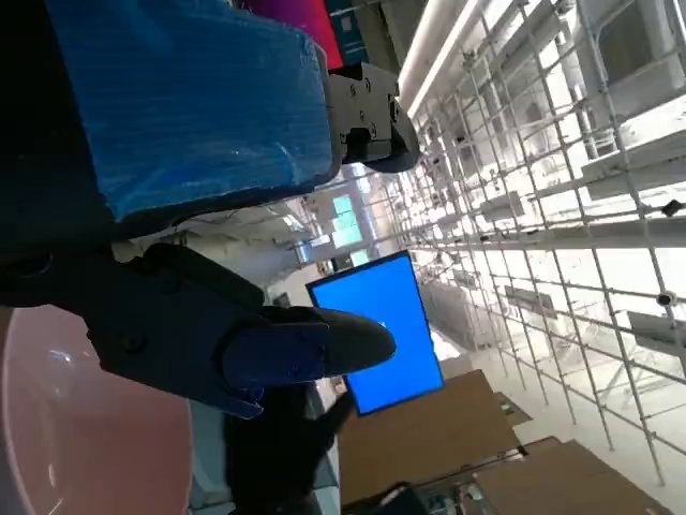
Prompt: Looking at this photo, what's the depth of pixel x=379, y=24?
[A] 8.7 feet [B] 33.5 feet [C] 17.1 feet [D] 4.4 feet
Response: C

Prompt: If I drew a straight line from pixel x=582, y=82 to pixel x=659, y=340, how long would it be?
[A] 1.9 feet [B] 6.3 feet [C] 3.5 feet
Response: B

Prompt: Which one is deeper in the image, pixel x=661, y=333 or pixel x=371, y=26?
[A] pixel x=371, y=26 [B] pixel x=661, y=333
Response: A

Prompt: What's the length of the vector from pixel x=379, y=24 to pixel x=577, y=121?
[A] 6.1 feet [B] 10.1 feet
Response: B

